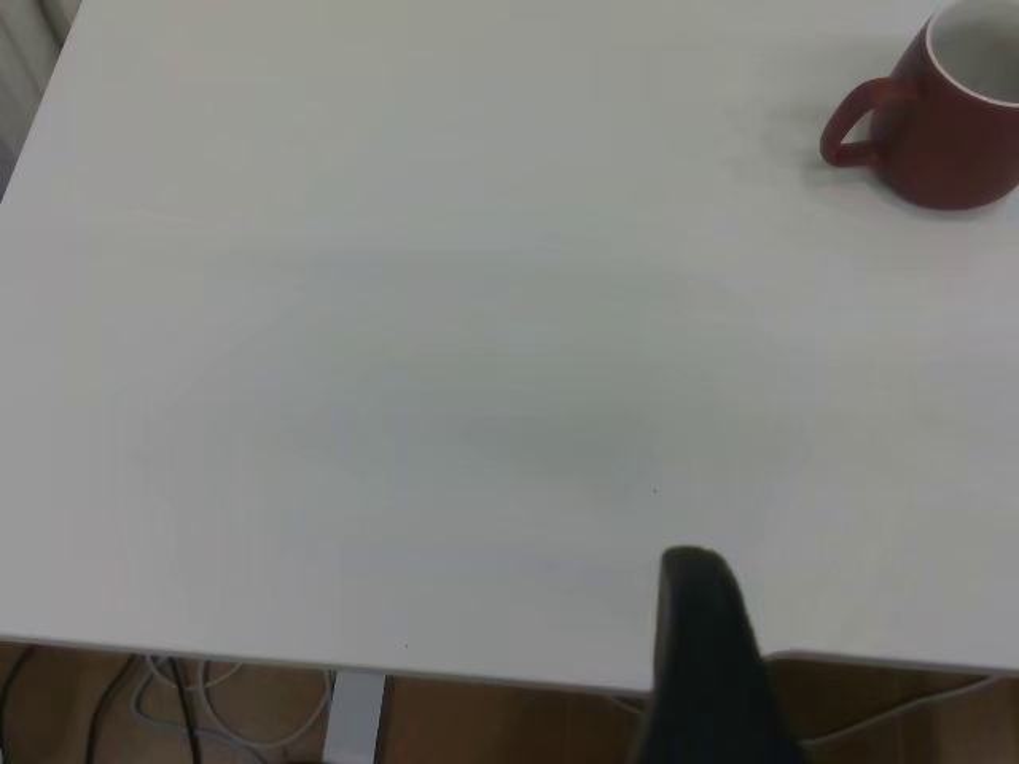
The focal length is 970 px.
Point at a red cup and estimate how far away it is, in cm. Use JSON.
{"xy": [943, 144], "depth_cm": 52.0}
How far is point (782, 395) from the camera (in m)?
0.52
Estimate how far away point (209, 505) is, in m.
0.49
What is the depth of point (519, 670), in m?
0.46
